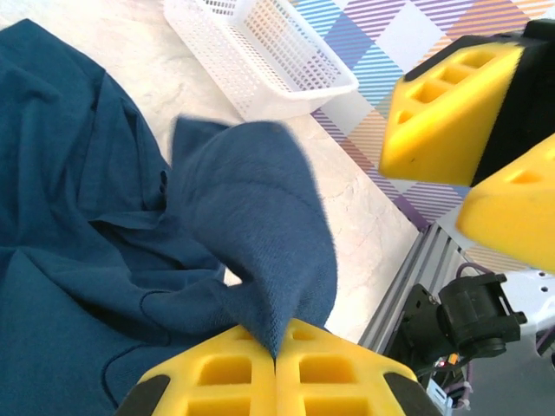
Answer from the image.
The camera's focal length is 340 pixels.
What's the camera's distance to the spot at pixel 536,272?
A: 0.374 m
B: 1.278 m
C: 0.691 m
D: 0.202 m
A

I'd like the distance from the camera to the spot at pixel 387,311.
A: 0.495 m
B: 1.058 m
A

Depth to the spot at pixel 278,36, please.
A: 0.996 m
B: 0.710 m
B

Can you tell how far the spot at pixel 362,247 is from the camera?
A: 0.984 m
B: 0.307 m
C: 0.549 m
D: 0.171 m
C

